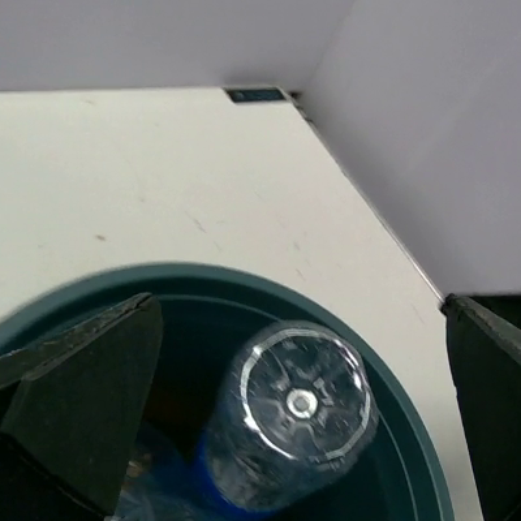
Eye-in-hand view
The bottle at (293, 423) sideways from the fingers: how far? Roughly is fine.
4 millimetres left
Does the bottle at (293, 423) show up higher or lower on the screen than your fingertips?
lower
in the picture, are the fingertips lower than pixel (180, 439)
no
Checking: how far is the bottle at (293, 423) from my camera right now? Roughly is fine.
195 millimetres
